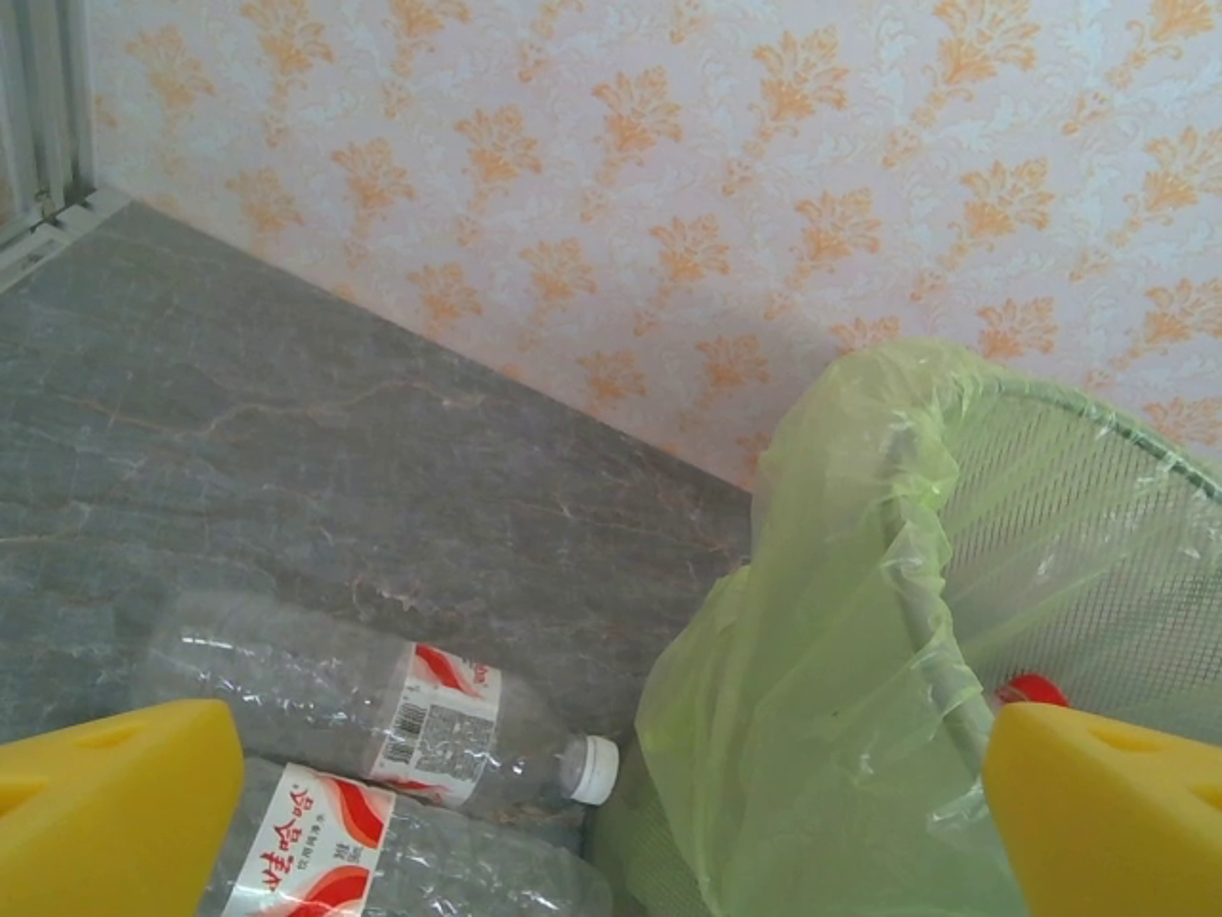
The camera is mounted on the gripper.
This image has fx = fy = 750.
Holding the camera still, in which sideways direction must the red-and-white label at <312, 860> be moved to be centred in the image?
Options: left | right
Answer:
right
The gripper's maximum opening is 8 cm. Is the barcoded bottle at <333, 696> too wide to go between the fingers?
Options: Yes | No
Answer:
No
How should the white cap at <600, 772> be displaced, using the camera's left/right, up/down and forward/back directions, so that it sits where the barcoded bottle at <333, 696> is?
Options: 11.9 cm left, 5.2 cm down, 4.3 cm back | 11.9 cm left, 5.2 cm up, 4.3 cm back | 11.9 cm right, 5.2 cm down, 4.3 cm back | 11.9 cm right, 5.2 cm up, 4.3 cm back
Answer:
11.9 cm left, 5.2 cm up, 4.3 cm back
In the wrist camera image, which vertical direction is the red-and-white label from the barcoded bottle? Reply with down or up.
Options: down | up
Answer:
down
